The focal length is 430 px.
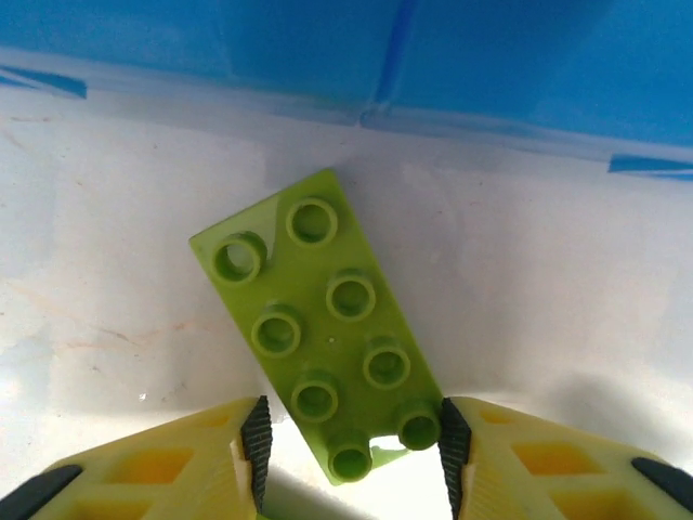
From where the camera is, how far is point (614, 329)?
97 mm

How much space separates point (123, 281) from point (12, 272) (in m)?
0.023

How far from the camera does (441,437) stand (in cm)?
9.2

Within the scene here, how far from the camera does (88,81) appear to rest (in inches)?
3.24

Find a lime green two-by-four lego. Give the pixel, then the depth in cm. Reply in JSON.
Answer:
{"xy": [325, 325], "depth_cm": 8.6}

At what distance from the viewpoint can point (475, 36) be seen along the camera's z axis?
0.081 metres

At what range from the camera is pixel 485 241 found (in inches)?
3.62

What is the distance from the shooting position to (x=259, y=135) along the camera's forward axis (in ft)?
0.281

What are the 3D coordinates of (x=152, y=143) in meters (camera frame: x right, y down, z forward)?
(-0.039, -0.023, 0.085)

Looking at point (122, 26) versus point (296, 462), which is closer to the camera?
point (122, 26)

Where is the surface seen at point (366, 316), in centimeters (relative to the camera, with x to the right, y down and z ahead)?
(0.4, 1.2, 8.6)

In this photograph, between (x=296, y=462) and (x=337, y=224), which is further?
(x=296, y=462)

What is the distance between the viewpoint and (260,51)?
0.264ft

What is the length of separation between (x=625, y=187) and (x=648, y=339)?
36mm

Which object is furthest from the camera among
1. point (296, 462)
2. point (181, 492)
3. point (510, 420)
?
point (296, 462)

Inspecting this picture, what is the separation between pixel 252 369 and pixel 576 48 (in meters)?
0.094

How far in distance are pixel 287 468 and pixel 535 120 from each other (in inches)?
3.77

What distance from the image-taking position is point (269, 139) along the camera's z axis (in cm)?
8.6
